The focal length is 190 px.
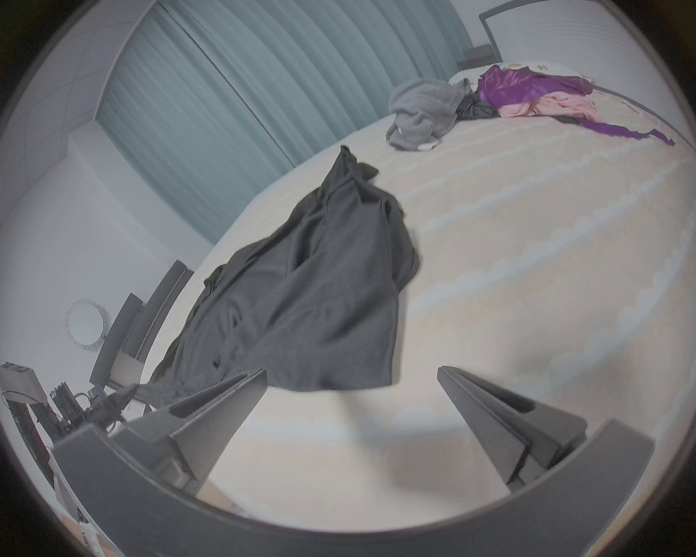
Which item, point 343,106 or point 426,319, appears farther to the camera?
point 343,106

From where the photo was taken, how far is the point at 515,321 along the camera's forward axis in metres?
0.09

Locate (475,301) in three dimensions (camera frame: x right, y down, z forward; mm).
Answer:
(82, 14, 106)

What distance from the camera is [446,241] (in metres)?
0.15

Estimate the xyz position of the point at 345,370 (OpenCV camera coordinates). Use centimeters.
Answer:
(-0.2, 6.2, 12.0)

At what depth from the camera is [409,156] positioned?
291 millimetres

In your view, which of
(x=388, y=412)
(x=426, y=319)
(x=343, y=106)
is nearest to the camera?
(x=388, y=412)

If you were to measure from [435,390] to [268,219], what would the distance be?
1.799 ft

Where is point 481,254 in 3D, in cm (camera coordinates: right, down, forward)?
(10.1, -1.9, 12.2)

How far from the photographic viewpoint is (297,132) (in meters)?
1.21

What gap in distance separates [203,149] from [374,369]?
215.3 centimetres

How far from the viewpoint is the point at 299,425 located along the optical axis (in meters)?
0.11

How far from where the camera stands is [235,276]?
335mm

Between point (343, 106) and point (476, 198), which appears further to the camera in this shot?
point (343, 106)

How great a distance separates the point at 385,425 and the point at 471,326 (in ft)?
0.25

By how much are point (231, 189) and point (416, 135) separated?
1945 millimetres

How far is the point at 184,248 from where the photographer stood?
6.015 ft

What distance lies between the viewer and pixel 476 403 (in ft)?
0.18

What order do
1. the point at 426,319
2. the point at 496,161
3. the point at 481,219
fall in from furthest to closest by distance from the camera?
the point at 496,161 → the point at 481,219 → the point at 426,319

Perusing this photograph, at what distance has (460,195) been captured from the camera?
0.17 meters

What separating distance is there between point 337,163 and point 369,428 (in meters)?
0.35

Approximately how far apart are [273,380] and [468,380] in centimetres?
14.4

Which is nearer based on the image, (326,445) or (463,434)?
(463,434)
